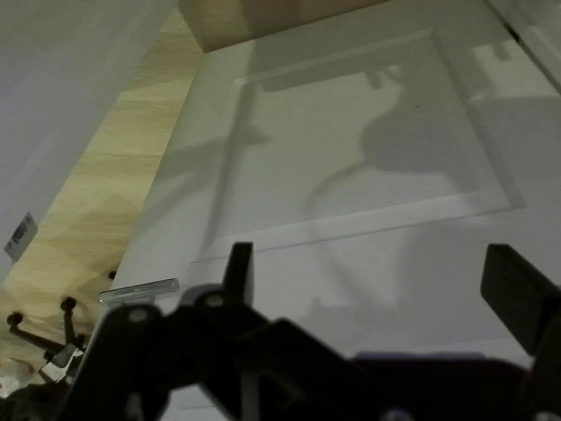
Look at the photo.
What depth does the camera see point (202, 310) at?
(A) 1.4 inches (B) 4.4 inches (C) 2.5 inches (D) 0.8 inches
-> (B) 4.4 inches
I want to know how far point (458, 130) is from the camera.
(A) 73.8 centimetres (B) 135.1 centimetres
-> (A) 73.8 centimetres
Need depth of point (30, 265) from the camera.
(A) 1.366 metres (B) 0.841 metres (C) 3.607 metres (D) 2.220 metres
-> (D) 2.220 metres
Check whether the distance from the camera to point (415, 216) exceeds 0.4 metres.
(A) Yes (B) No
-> (A) Yes
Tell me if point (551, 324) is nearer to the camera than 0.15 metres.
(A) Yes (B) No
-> (A) Yes
